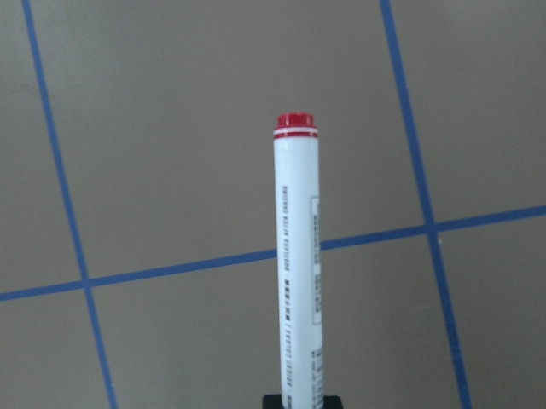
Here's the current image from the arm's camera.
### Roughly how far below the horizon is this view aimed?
approximately 80 deg

